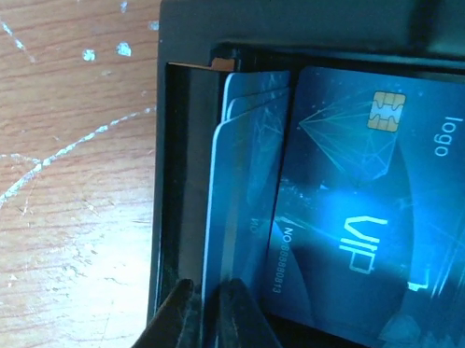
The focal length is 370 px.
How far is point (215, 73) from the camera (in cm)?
7.6
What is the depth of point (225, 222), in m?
0.08
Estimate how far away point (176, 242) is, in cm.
9.9
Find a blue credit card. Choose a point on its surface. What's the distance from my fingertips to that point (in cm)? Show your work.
Where the fingertips would meet: at (214, 294), depth ~ 9.6 cm
Blue credit card: at (384, 148), depth ~ 10.6 cm
Forward = object depth - fingertip depth = 10.6 - 9.6 = 1.0 cm
Right of the fingertips ~ 4.9 cm
Down from the fingertips ~ -3.9 cm
Total distance = sqrt(forward**2 + right**2 + down**2) = sqrt(1.0**2 + 4.9**2 + (-3.9)**2) = 6.3 cm
